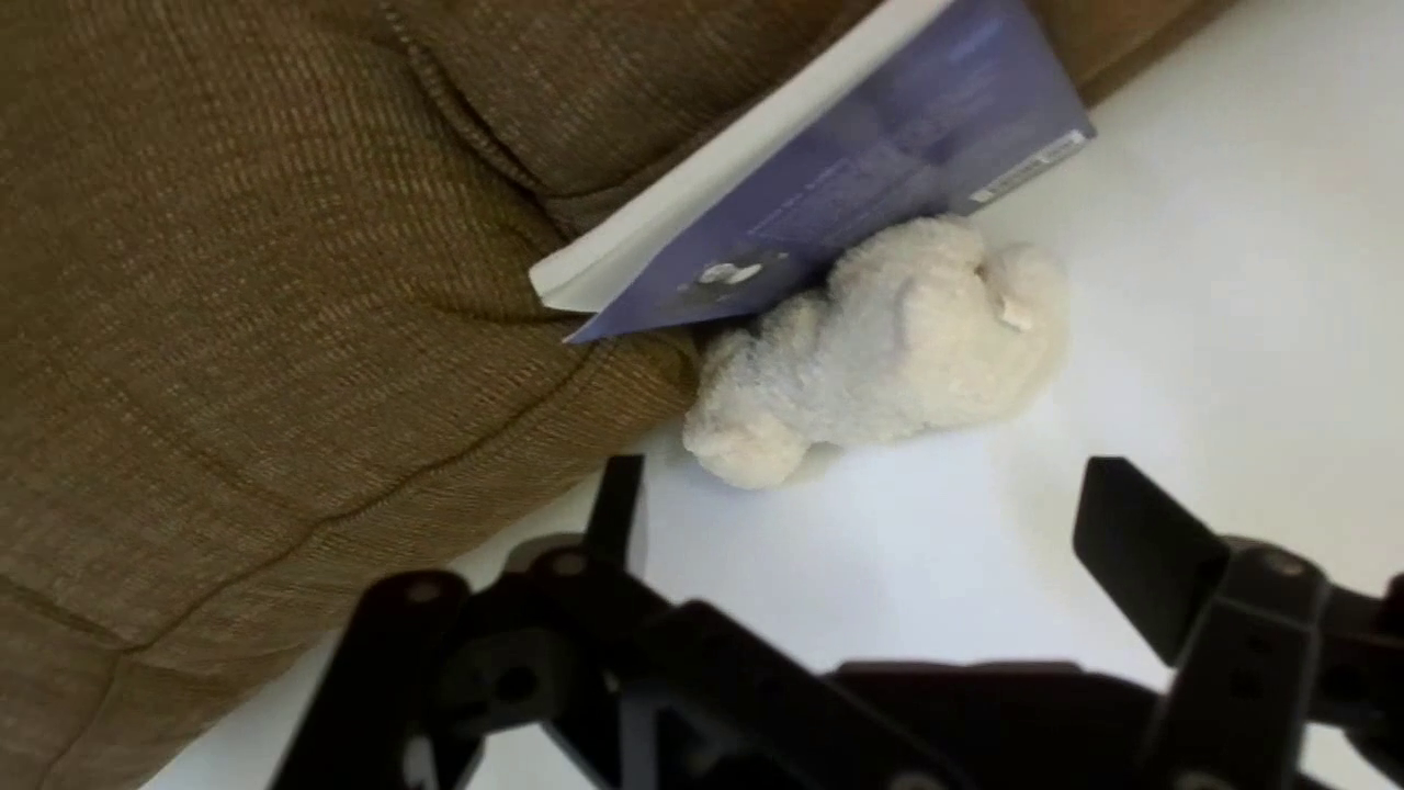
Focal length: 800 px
### how long the white plush toy is?
A) 82 mm
B) 40 mm
C) 19 mm
D) 169 mm
D)

### How wide do my fingers need to spread to hold the white plush toy?
A) 125 mm
B) 82 mm
C) 54 mm
D) 36 mm
B)

### which is nearer, the book or the white plush toy
A) the white plush toy
B) the book
B)

